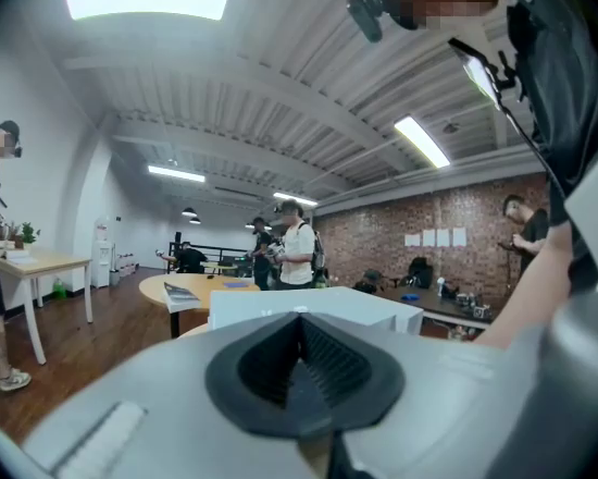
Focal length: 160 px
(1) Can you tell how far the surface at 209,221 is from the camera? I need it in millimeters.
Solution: Approximately 4325 mm.
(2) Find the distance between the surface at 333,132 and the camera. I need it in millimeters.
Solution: Approximately 2084 mm.
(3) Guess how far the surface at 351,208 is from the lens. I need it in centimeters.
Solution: Approximately 394.3 cm.
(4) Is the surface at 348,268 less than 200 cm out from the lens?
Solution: No.
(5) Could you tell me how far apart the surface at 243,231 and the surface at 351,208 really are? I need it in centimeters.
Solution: Approximately 309.1 cm.
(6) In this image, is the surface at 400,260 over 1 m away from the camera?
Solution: Yes.
